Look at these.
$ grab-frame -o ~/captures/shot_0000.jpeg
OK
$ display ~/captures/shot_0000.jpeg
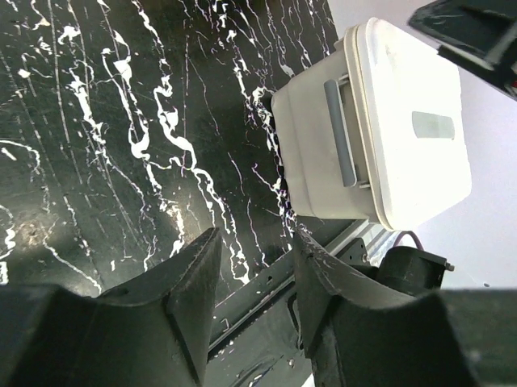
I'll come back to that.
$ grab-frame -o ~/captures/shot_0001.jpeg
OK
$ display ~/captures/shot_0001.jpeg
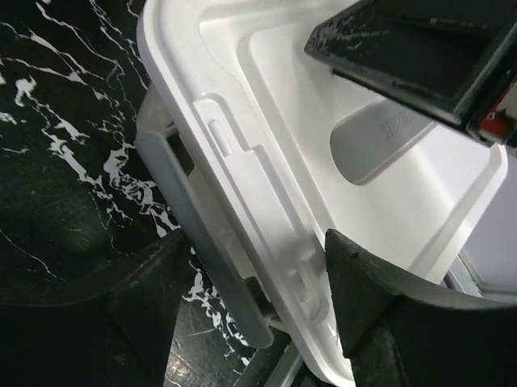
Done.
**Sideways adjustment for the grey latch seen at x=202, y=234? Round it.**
0.02m left

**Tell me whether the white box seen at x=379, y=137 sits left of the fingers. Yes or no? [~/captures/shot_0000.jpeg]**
no

